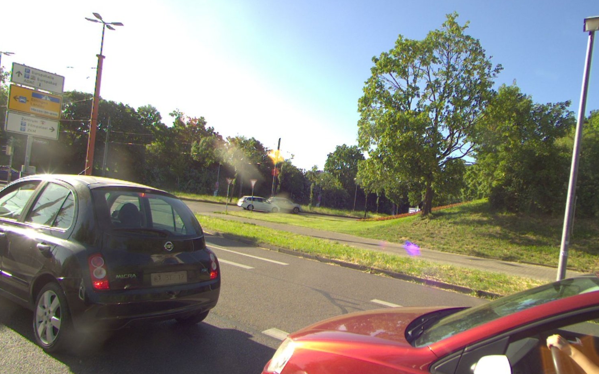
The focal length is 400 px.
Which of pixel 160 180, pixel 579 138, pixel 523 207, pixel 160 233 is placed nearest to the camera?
pixel 160 233

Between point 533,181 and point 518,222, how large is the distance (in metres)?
2.16

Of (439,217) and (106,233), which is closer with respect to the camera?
(106,233)

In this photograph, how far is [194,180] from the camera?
2992 inches

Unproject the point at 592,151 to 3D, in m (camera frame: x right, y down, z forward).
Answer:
(14.06, -1.67, 18.31)

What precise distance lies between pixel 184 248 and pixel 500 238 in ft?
56.4

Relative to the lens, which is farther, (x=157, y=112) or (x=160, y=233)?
(x=157, y=112)

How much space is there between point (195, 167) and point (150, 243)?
7713 cm

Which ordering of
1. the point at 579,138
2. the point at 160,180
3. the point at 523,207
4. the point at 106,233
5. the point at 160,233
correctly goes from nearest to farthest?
the point at 106,233, the point at 160,233, the point at 579,138, the point at 523,207, the point at 160,180

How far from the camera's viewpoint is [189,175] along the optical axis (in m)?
75.6

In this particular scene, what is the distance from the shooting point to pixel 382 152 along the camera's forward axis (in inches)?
809

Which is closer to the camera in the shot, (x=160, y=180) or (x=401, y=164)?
(x=401, y=164)

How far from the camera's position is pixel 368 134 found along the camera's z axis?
22.9 metres

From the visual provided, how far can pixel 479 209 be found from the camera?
22283 millimetres

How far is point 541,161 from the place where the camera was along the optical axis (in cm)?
1978

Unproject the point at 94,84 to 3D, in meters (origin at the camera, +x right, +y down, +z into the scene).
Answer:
(-14.93, -7.14, 30.80)

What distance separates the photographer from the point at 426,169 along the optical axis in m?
21.8

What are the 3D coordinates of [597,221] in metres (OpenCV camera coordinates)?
(13.39, 1.48, 16.95)

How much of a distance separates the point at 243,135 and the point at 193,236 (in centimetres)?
4452

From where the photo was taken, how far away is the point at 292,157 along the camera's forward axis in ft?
208

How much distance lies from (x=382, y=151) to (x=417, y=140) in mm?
3177

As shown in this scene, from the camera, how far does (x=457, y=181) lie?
2030cm

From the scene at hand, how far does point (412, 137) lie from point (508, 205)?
6495 mm
